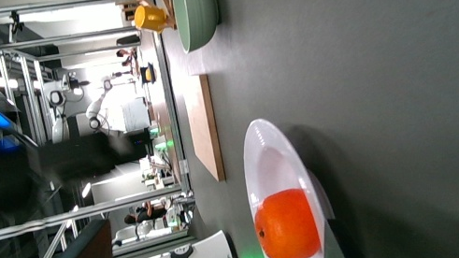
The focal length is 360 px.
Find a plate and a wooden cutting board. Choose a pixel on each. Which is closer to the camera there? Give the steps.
Plate: pixel (274, 167), depth ≈ 41.2 cm
Wooden cutting board: pixel (197, 96), depth ≈ 84.7 cm
Depths: 41.2 < 84.7
Closer to the camera: plate
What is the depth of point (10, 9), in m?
1.903
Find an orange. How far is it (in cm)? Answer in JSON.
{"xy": [284, 222], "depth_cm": 32.2}
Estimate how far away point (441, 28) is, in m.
0.179
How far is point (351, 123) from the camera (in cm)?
27.4
